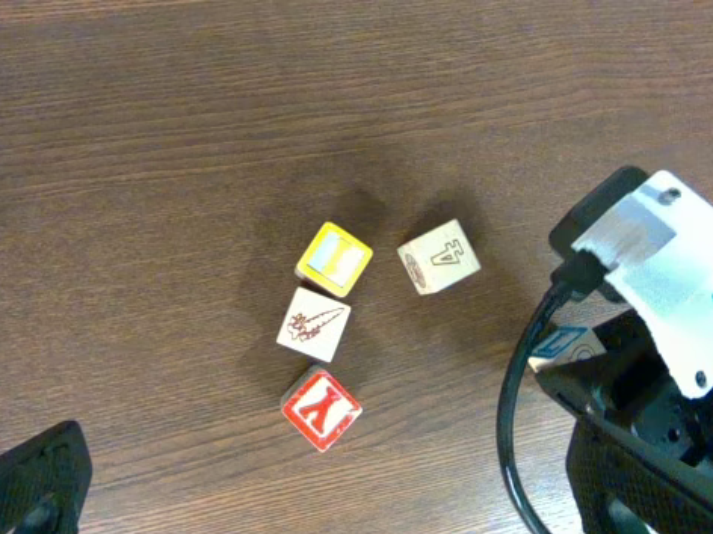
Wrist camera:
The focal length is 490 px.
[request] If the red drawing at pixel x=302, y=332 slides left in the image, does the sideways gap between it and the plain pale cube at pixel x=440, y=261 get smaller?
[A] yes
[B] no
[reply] [B] no
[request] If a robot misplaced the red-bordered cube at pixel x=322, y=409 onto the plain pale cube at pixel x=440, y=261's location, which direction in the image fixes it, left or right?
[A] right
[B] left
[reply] [B] left
